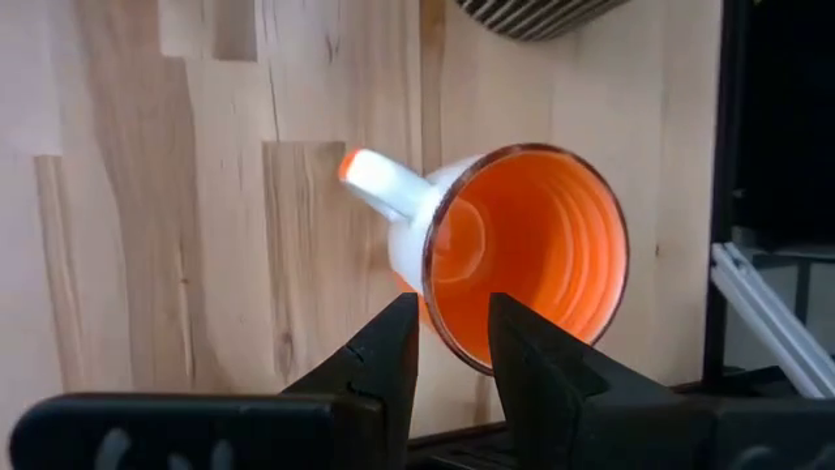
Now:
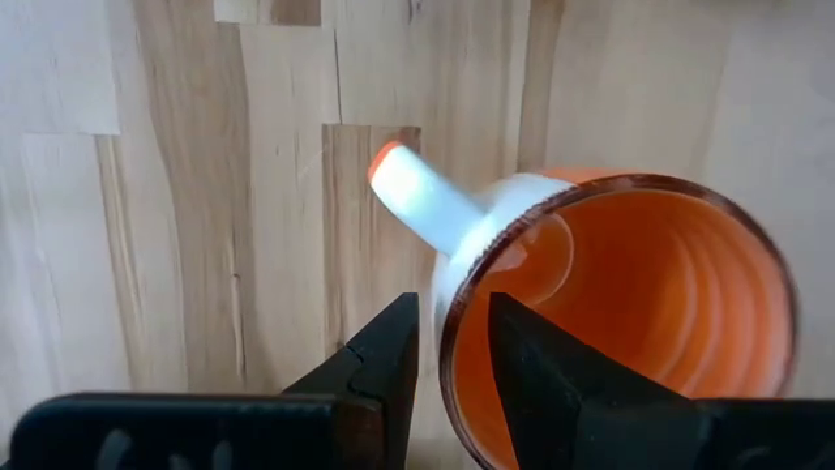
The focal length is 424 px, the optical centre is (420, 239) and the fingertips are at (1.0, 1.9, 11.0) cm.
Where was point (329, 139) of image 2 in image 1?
[268, 154]
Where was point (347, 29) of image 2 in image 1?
[280, 64]
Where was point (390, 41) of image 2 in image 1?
[316, 75]
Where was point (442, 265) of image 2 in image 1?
[403, 231]
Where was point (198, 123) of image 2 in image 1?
[146, 143]
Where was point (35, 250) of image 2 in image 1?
out of view
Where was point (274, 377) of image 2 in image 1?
[224, 378]
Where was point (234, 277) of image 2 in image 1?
[182, 283]
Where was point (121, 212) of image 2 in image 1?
[62, 230]
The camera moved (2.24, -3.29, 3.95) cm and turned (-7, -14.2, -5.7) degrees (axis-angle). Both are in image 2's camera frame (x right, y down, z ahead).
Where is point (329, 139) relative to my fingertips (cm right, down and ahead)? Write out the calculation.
In image 1: (268, 154)
Lens distortion: small
Corrected for the turn = (268, 154) rotated by (7, 14.2, 5.7) degrees = (387, 95)
Shift in x = 387 - 329 = 58 px
Pixels from centre = 387 - 420 = -33 px
Depth = (focal length * move right - pixels from centre * move ahead) / shift = (424 * 2.24 - (-33) * 3.95) / 58 = (949.76 - (-130.35)) / 58 = 1080.11 / 58 = 18.6 cm
Right of the camera = (x - centre x) * depth / focal length = (329 - 420) * 18.6 / 424 = -4.0 cm
Down from the camera = (y - centre y) * depth / focal length = (139 - 239) * 18.6 / 424 = -4.4 cm
From the fingertips = (right, down, depth) - fingertips = (-4.0, -4.4, 18.6) - (1.0, 1.9, 11.0) = (-5.0, -6.3, 7.6) cm
If I closed now, would that point be between the fingertips? no
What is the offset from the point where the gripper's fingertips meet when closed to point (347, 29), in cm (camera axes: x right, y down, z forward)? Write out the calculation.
In image 1: (280, 64)
Lens distortion: small
Corrected for the turn = (280, 64) rotated by (7, 14.2, 5.7) degrees = (405, 1)
Shift in x = 405 - 347 = 58 px
Pixels from centre = 405 - 420 = -15 px
Depth = (focal length * move right - pixels from centre * move ahead) / shift = (424 * 2.24 - (-15) * 3.95) / 58 = (949.76 - (-59.25)) / 58 = 1009.01 / 58 = 17.4 cm
Right of the camera = (x - centre x) * depth / focal length = (347 - 420) * 17.4 / 424 = -3.0 cm
Down from the camera = (y - centre y) * depth / focal length = (29 - 239) * 17.4 / 424 = -8.6 cm
From the fingertips = (right, down, depth) - fingertips = (-3.0, -8.6, 17.4) - (1.0, 1.9, 11.0) = (-4.0, -10.5, 6.4) cm
If I closed now, would that point be between the fingertips? no
